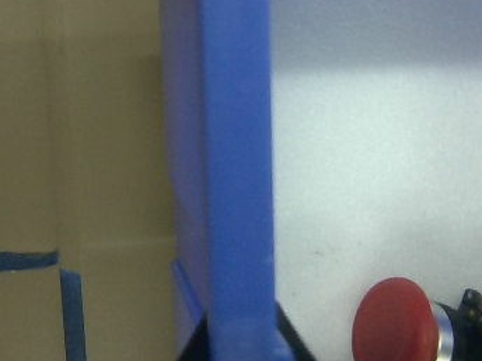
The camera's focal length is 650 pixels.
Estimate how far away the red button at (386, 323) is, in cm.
27.7
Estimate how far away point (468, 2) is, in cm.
27.8
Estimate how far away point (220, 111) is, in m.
0.108
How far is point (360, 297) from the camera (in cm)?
28.9
